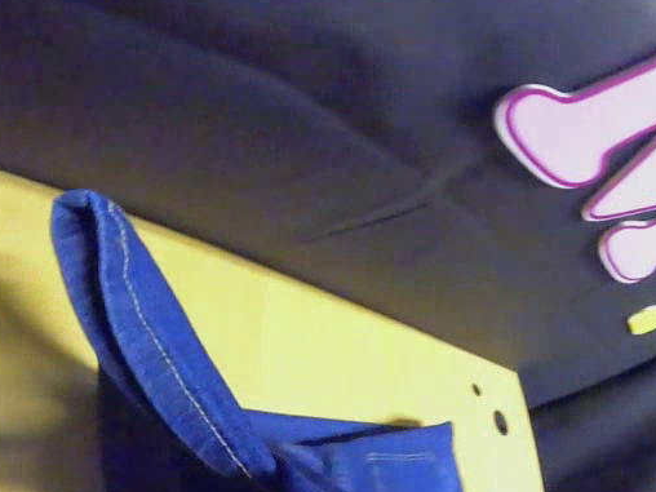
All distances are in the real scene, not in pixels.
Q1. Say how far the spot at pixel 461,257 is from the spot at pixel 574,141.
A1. 18.5cm

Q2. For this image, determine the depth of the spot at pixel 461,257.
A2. 40.1cm

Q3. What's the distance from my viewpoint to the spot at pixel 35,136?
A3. 26.5cm

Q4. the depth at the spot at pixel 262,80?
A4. 23.5cm

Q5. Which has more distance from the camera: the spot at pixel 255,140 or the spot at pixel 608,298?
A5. The spot at pixel 608,298

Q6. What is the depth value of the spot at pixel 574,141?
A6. 25.4cm

